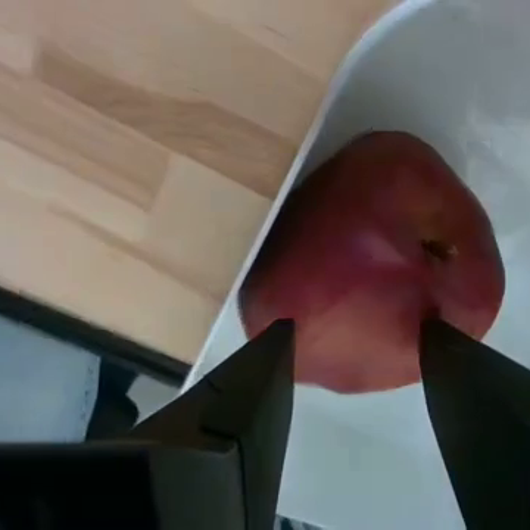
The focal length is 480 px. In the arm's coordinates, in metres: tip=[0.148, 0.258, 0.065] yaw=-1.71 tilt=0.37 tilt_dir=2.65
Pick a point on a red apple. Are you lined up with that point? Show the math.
Red apple: pixel (379, 258)
Spot straight below the gripper: (373, 327)
Offset right in the image ≈ -0.001 m
Offset up in the image ≈ 0.015 m
Image right, in the arm's axes = (cos(yaw), sin(yaw)) = (cos(-1.71), sin(-1.71)) = (-0.139, -0.990)
Image up, in the arm's axes = (-sin(yaw), cos(yaw)) = (0.990, -0.139)
Move = offset right × image right + offset up × image up = -0.001 × (-0.139, -0.990) + 0.015 × (0.990, -0.139) = (0.015, -0.001) m
New position = tip + move = (0.148, 0.258) + (0.015, -0.001) = (0.163, 0.257) m
Distance to move = √(0.015² + (-0.001)²) = 0.015 m
Lined up (within 0.02 m)? 0.015 < 0.02, so yes
